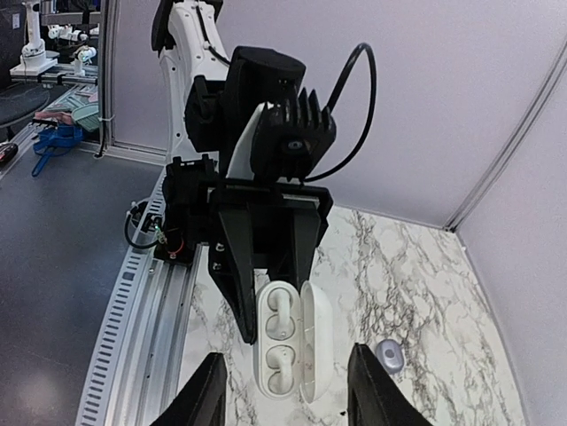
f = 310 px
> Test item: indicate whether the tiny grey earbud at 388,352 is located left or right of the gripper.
Right
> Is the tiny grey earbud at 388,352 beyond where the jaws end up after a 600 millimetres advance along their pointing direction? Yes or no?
No
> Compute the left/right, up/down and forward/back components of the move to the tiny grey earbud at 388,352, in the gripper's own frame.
Right 187 millimetres, then down 321 millimetres, then forward 237 millimetres
